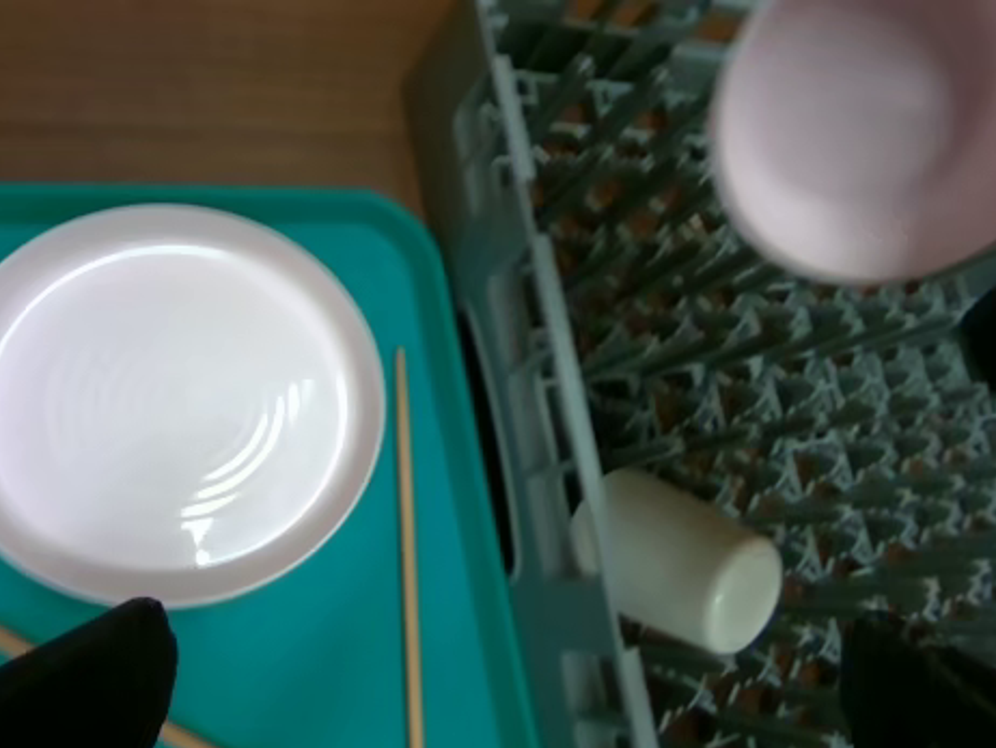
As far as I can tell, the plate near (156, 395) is 32.9 centimetres from the camera.
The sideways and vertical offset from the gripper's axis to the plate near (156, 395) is 16.7 centimetres left and 7.5 centimetres down.
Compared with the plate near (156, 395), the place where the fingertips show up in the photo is lower.
